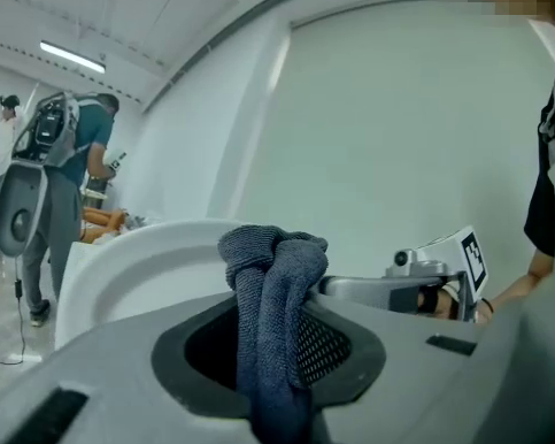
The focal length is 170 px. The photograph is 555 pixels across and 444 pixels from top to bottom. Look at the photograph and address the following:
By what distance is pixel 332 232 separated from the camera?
62.7cm

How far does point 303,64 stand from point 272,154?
626mm

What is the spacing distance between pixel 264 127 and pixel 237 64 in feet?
1.853

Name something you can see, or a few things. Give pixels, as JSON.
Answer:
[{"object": "dark cloth", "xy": [274, 300]}]

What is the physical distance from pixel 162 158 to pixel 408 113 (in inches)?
71.51

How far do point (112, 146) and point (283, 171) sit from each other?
442.9cm

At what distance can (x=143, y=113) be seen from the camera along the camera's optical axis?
294.6 centimetres

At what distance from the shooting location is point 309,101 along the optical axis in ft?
2.461

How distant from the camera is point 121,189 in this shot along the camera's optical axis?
9.720 feet

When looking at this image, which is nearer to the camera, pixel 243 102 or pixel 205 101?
pixel 243 102

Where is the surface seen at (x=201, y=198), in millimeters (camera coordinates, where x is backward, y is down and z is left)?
(-816, -115, 382)

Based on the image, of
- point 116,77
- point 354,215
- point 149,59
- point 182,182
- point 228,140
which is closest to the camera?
point 354,215

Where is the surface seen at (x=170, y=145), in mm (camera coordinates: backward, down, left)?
(-1288, -680, 957)

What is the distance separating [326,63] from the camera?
28.22 inches

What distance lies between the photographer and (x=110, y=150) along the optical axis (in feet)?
8.748

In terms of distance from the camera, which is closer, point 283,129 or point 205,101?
point 283,129

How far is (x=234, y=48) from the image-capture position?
0.978 metres

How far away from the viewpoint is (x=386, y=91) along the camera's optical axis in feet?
1.818
